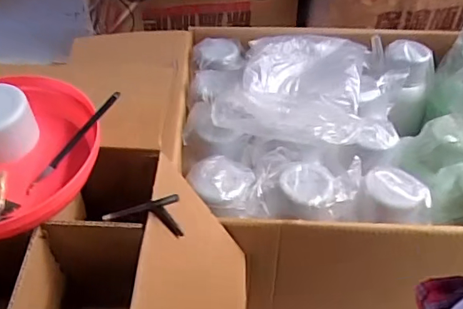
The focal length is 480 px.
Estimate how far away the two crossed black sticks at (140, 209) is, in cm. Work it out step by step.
Endpoints: (101, 218), (183, 235)
Actual size ≈ 9.2 cm
Size in the image = √((183 − 101)² + (235 − 218)²) = 84 px
Depth = focal length × actual size ÷ size in the image = 480 × 9.2 ÷ 84 = 52.6 cm
